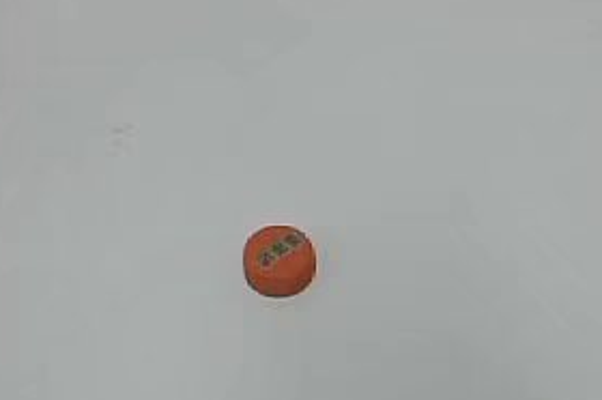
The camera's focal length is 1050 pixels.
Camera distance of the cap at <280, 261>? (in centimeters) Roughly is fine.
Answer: 41 cm
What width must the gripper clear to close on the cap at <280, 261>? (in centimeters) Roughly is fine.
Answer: 3 cm
